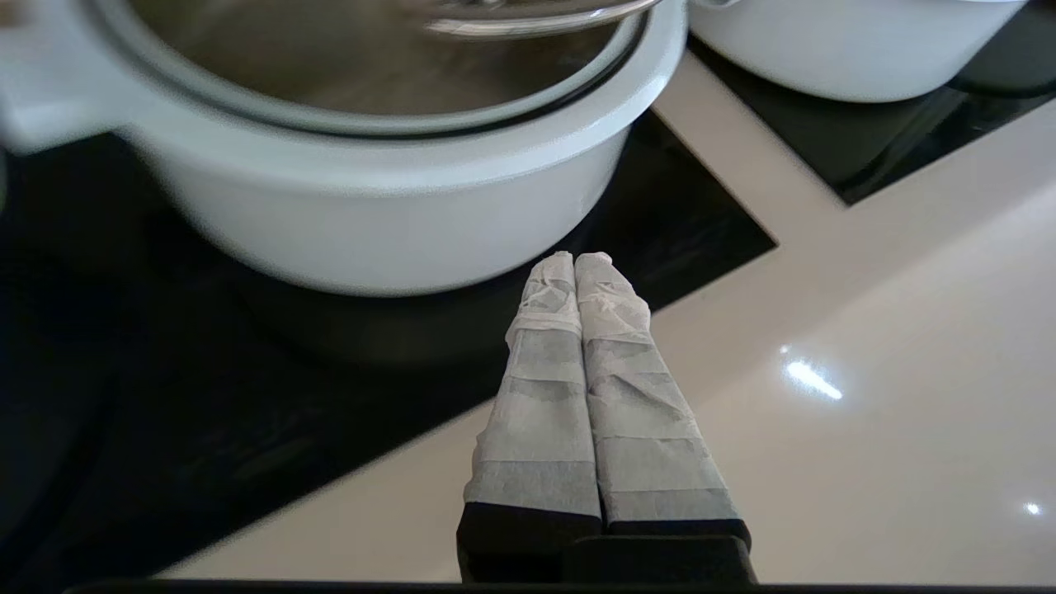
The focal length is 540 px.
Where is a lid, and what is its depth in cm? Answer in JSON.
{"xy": [317, 64], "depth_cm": 41.8}
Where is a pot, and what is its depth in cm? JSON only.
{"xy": [848, 50], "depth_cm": 43.2}
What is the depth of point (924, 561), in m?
0.306
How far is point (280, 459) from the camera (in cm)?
28.5
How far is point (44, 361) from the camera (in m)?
0.289
